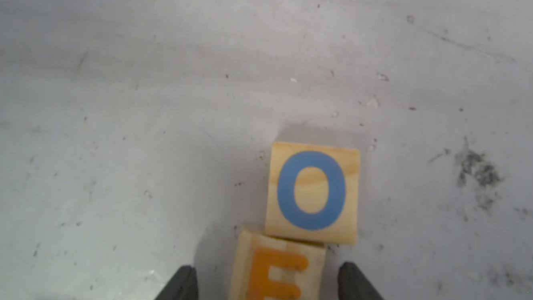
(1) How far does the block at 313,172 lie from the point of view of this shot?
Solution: 90 millimeters.
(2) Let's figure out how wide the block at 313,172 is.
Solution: 30 millimeters.
